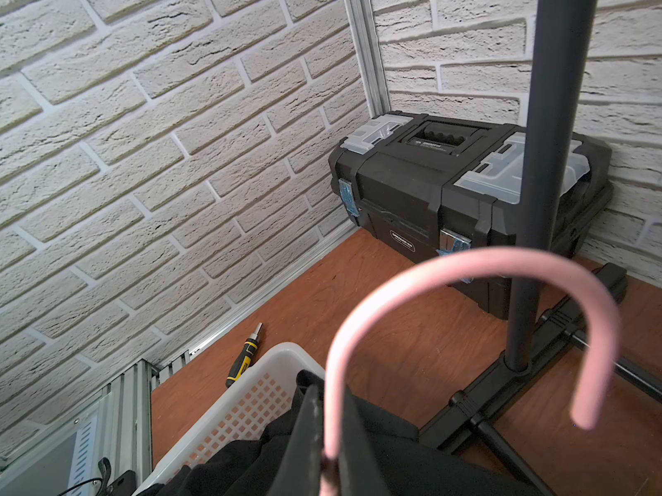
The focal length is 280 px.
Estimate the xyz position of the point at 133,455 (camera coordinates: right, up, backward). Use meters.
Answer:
(-0.331, -0.325, -0.471)

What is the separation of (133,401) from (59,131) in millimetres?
463

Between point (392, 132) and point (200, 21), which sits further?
point (392, 132)

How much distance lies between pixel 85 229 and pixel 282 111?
15.64 inches

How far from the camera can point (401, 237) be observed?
19.94 inches

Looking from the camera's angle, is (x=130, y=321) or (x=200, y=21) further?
(x=130, y=321)

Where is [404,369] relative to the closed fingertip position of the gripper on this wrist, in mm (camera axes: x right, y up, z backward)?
(107, -116, -313)

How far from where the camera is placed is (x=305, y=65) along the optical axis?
546 millimetres

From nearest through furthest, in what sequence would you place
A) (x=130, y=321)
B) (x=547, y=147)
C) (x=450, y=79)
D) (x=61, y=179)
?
(x=547, y=147), (x=61, y=179), (x=450, y=79), (x=130, y=321)

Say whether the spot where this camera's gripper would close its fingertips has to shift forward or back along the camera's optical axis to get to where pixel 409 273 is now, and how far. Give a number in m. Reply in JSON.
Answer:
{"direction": "back", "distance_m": 0.029}

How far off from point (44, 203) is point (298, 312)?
438 millimetres

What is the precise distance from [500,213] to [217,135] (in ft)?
1.557

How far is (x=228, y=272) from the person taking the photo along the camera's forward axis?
0.639 metres

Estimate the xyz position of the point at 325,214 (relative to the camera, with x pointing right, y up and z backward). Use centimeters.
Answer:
(-1.5, 8.0, -71.2)

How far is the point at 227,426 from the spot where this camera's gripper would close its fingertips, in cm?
33.1

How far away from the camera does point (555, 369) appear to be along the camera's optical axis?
13.50 inches

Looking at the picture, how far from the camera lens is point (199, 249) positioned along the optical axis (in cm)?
58.2

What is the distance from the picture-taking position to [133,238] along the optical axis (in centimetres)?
51.0

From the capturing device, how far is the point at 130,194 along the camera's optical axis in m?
0.478

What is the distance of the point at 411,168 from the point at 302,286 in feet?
1.045

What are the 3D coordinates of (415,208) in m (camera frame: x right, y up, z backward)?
(0.127, 0.055, -0.420)

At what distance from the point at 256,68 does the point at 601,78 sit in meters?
0.502

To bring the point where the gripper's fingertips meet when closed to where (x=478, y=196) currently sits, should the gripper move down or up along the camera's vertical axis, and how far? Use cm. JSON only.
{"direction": "up", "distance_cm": 10.8}

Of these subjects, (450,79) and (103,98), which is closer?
(103,98)

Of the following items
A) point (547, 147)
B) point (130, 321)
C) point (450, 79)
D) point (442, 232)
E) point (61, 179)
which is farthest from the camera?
point (130, 321)

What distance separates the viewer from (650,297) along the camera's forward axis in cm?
35.8

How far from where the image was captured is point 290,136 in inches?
23.05
